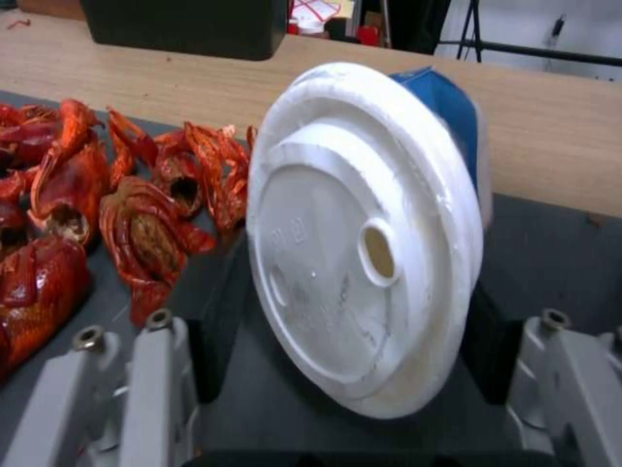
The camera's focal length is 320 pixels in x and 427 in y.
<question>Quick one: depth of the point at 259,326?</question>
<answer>Approximately 14.4 centimeters.</answer>
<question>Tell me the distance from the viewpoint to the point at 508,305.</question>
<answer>Approximately 8.8 centimeters.</answer>
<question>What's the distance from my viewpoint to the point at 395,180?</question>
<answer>Approximately 8.5 centimeters.</answer>
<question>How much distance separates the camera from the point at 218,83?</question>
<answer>Approximately 31.8 centimeters.</answer>
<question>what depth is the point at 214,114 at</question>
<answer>Approximately 27.6 centimeters.</answer>
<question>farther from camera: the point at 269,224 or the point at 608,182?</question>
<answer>The point at 608,182.</answer>
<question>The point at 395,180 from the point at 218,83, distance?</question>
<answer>Approximately 28.1 centimeters.</answer>
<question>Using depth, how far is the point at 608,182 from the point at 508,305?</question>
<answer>Approximately 21.2 centimeters.</answer>
